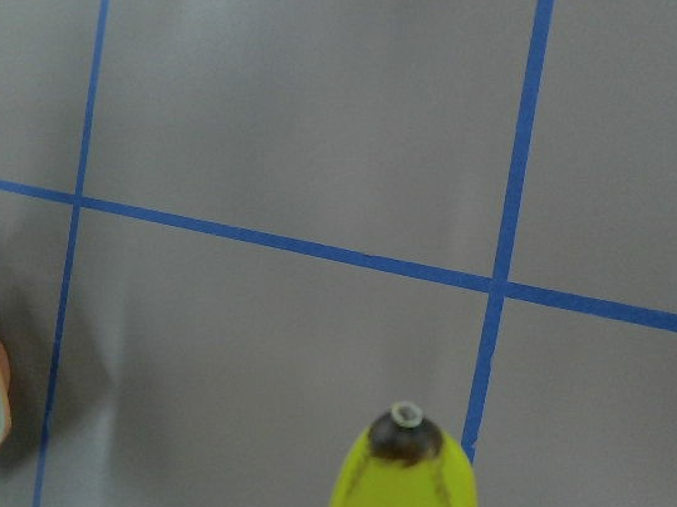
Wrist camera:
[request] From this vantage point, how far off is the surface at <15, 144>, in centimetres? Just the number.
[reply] 59.7
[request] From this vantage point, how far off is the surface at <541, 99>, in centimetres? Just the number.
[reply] 36.0
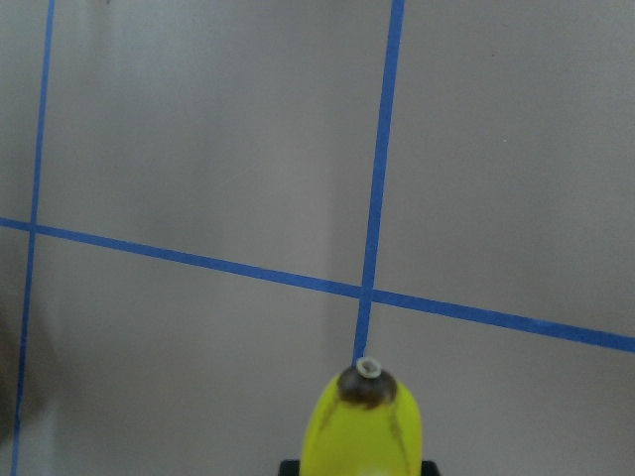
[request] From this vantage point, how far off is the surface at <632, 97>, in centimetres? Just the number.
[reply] 29.4
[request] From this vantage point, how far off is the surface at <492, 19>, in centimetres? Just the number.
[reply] 32.7
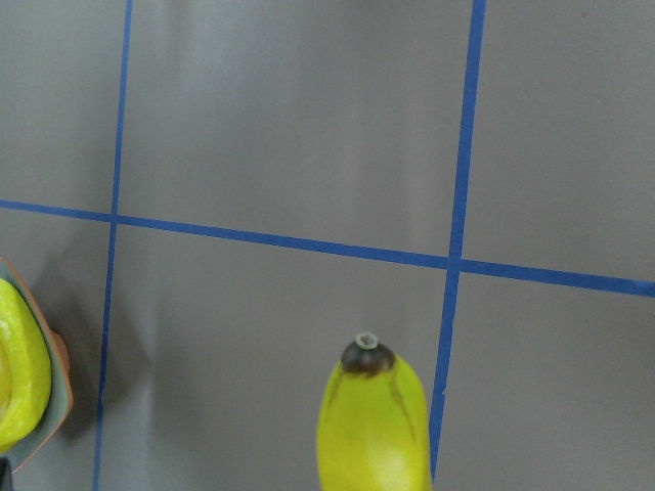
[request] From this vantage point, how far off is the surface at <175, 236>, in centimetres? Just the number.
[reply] 51.5
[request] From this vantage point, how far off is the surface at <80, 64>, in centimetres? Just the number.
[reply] 58.4
